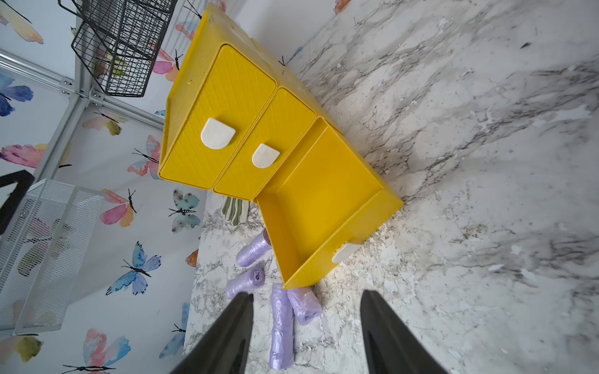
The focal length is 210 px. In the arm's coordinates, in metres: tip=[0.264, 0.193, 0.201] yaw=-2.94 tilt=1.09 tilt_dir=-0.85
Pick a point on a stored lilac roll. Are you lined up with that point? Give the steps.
Stored lilac roll: at (281, 346)
Spot straight below the gripper: (429, 294)
Gap right in the image: about -0.206 m
Gap up in the image: about -0.069 m
Image right, in the arm's axes = (cos(yaw), sin(yaw)) = (cos(-2.94), sin(-2.94)) = (-0.980, -0.200)
Image up, in the arm's axes = (-sin(yaw), cos(yaw)) = (0.200, -0.980)
Move = gap right * image right + gap up * image up = -0.206 * (-0.980, -0.200) + (-0.069) * (0.200, -0.980) = (0.188, 0.109) m
Target = tip + move = (0.264, 0.193) + (0.188, 0.109) = (0.452, 0.302) m
Length of the move = sqrt(0.188^2 + 0.109^2) = 0.217 m
Lined up (within 0.02 m)? 0.217 >= 0.02, so no
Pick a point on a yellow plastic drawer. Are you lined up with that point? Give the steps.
Yellow plastic drawer: at (288, 117)
Spot straight below the gripper: (429, 294)
Gap right in the image: about -0.098 m
Gap up in the image: about 0.205 m
Image right, in the arm's axes = (cos(yaw), sin(yaw)) = (cos(-2.94), sin(-2.94)) = (-0.980, -0.200)
Image up, in the arm's axes = (-sin(yaw), cos(yaw)) = (0.200, -0.980)
Move = gap right * image right + gap up * image up = -0.098 * (-0.980, -0.200) + 0.205 * (0.200, -0.980) = (0.137, -0.181) m
Target = tip + move = (0.264, 0.193) + (0.137, -0.181) = (0.401, 0.012) m
Length of the move = sqrt(0.137^2 + (-0.181)^2) = 0.227 m
Lined up (within 0.02 m)? 0.227 >= 0.02, so no
